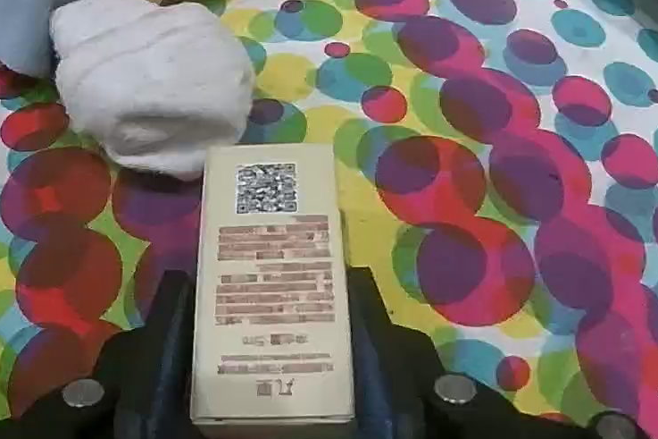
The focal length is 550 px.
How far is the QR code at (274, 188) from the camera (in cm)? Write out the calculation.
Physical span ≈ 1.3 cm
Opposite edges: (236, 189), (296, 188)
Span in the image = √((296 − 236)² + (189 − 188)²) = 60 px
Depth = focal length × physical span / span in the image = 550 × 1.3 / 60 = 11.9 cm
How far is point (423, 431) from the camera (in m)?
0.07
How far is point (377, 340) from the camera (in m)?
0.09
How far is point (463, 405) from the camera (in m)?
0.07
